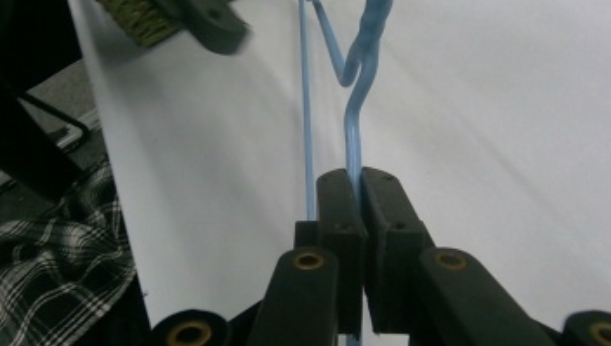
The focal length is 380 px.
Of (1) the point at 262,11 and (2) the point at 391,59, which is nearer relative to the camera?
(2) the point at 391,59

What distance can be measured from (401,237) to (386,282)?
0.40 inches

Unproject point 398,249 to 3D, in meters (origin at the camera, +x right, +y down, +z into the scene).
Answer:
(0.019, 0.016, 0.077)

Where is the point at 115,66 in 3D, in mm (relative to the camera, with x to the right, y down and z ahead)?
(-163, -91, 331)

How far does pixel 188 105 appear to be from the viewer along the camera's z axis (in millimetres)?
292

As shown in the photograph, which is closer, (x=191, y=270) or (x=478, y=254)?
(x=478, y=254)

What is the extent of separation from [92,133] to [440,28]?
1180mm

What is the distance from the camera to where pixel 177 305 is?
0.738ft

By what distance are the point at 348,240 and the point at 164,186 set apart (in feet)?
0.706

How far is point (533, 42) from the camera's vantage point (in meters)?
0.239

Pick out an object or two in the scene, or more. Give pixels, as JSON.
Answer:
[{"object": "wire", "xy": [353, 133]}]

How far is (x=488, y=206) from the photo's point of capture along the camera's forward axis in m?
0.203

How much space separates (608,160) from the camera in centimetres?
19.6

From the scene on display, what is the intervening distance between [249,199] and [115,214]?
6.57 inches

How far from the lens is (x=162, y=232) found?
0.250 meters

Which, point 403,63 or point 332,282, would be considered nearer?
point 332,282

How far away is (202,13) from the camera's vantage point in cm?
11.9

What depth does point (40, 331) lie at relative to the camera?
0.869 feet
